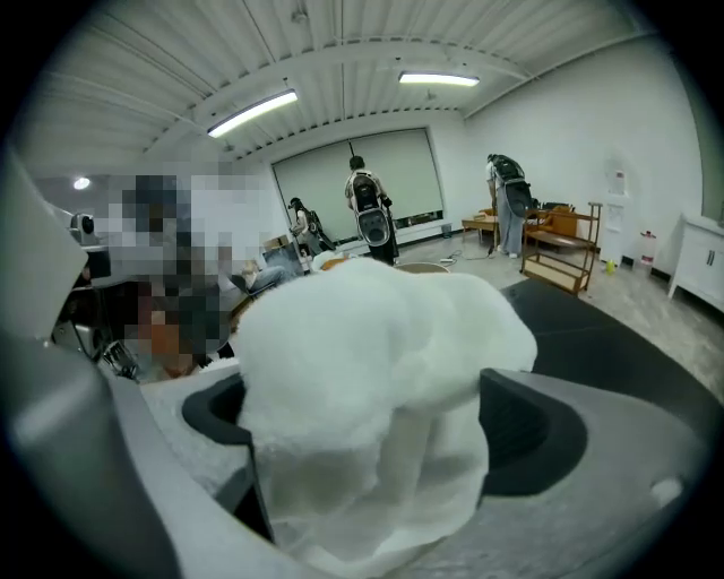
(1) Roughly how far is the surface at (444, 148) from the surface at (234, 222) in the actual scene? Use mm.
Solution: Straight line: 4970 mm.
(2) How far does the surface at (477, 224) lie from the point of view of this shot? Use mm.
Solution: 2534 mm or so.
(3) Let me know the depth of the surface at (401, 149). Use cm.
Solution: I'd estimate 314.7 cm.
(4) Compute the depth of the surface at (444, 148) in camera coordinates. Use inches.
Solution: Approximately 118.8 in.
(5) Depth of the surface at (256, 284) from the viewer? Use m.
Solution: Close to 2.019 m.
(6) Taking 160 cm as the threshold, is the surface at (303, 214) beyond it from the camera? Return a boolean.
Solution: true
